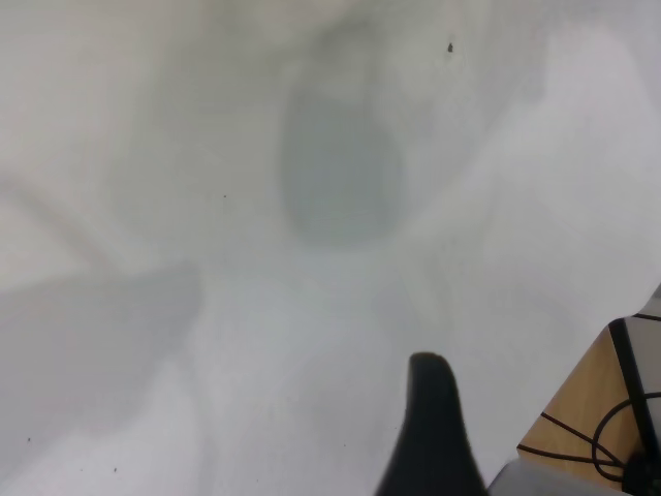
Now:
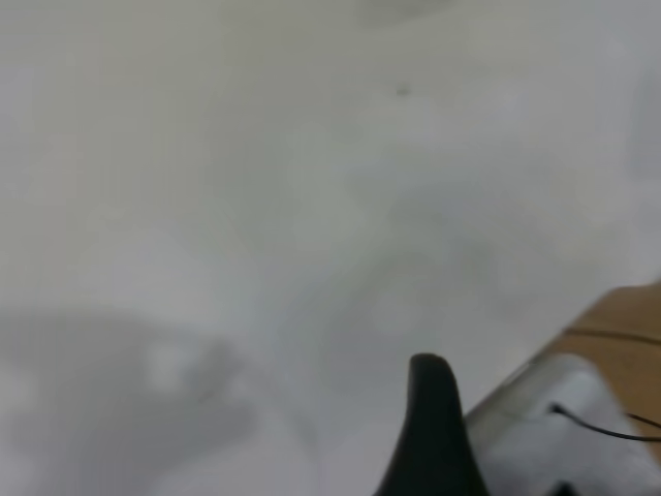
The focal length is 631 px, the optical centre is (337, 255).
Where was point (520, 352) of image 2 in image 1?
[530, 414]
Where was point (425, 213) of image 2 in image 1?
[455, 236]
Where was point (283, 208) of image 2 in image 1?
[277, 235]
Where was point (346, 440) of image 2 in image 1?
out of view
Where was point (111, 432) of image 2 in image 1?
out of view
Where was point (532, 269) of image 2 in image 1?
[552, 305]
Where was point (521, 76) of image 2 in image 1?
[568, 41]
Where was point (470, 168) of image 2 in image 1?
[508, 170]
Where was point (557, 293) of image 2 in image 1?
[569, 333]
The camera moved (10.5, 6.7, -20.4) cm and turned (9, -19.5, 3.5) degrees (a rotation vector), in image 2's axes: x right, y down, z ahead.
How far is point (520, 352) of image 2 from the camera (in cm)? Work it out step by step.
Same point in image 1: (530, 414)
Lens distortion: small
With the camera's turn undone = (530, 414) rotated by (-9, 19.5, -3.5) degrees = (843, 547)
Disparity in x = 843 − 520 = 323 px
Pixels from centre = 843 − 337 = 506 px
Depth = (focal length × move right − pixels from centre × move ahead) / disparity = (631 × 10.5 − 506 × (-20.4)) / 323 = (6625.5 − (-10322.4)) / 323 = 16947.9 / 323 = 52.5 cm
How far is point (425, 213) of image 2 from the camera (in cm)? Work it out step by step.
Same point in image 1: (455, 236)
Lens distortion: small
With the camera's turn undone = (455, 236) rotated by (-9, 19.5, -3.5) degrees = (706, 325)
Disparity in x = 706 − 425 = 281 px
Pixels from centre = 706 − 337 = 369 px
Depth = (focal length × move right − pixels from centre × move ahead) / disparity = (631 × 10.5 − 369 × (-20.4)) / 281 = (6625.5 − (-7527.6)) / 281 = 14153.1 / 281 = 50.4 cm
